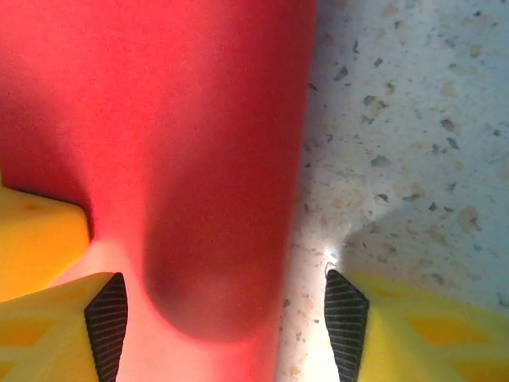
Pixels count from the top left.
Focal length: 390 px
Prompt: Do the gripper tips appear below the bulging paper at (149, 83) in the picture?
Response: yes

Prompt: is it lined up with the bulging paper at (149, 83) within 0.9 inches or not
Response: no

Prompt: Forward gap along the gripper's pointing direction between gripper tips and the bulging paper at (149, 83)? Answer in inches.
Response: around 0.6 inches

